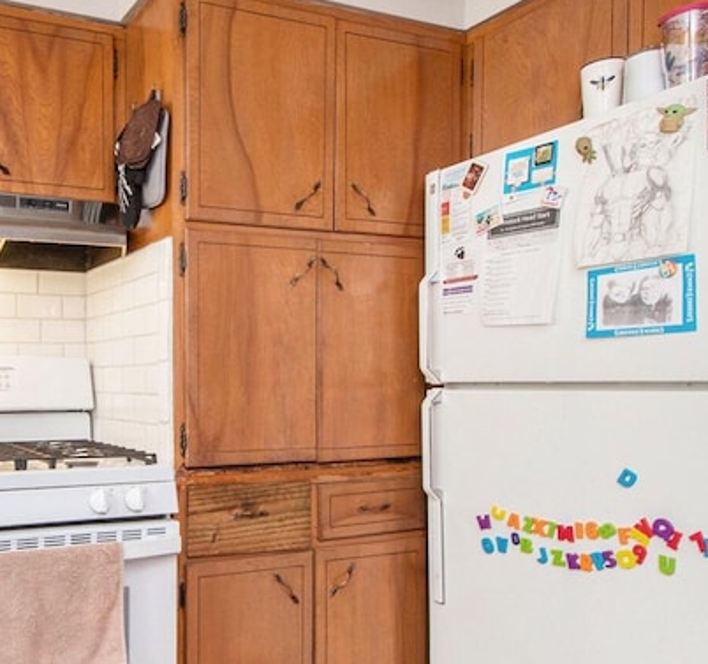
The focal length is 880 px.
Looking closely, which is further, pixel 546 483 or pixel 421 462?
pixel 421 462

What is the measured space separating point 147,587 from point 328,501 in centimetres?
58

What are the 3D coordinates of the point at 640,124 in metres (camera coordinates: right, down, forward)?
(0.59, -0.43, 1.90)

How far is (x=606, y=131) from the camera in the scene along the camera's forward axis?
1979 millimetres

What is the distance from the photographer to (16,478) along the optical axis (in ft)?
6.58

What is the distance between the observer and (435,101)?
273 centimetres

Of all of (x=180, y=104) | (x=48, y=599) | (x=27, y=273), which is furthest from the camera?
(x=27, y=273)

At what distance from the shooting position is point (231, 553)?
2.31 m

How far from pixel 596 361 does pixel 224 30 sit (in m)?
1.31

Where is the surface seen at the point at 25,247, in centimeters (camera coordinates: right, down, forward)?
(-105, -27, 275)

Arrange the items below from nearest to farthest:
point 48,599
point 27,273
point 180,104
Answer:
point 48,599 → point 180,104 → point 27,273

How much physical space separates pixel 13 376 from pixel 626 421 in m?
1.86

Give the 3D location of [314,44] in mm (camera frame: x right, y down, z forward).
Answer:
(-115, -811, 2529)

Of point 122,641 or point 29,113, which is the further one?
point 29,113

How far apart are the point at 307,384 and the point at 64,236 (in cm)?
85

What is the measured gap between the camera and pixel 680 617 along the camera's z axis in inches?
70.6

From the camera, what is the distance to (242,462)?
2.35 m

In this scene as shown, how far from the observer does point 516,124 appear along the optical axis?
2.58 meters

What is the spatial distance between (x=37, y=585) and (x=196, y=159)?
115 centimetres

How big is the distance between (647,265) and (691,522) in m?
0.53

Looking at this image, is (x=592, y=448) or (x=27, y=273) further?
(x=27, y=273)

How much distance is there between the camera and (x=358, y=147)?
8.50ft

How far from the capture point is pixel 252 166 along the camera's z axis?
2412mm
